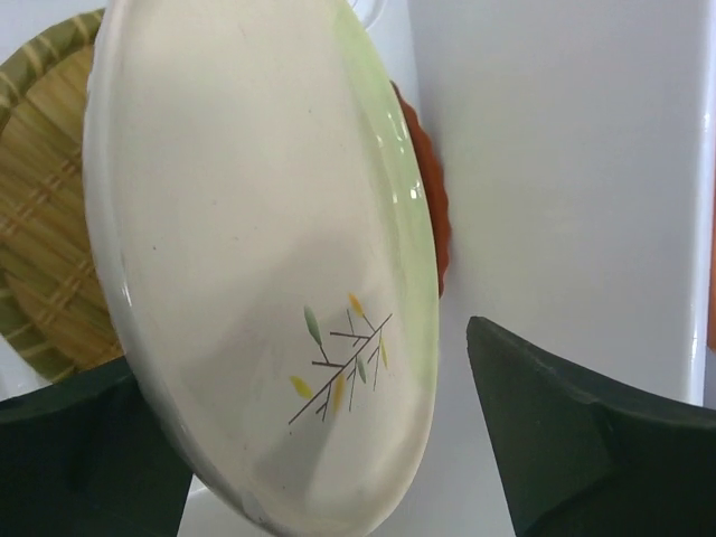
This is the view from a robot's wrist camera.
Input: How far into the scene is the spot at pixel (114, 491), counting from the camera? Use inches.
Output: The depth is 3.3 inches.
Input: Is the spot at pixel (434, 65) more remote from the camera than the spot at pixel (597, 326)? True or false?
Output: True.
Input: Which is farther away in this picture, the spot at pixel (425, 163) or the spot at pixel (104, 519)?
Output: The spot at pixel (425, 163).
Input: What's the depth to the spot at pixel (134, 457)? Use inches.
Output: Maybe 3.6 inches.
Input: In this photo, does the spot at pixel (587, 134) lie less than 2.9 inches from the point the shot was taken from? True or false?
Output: False.
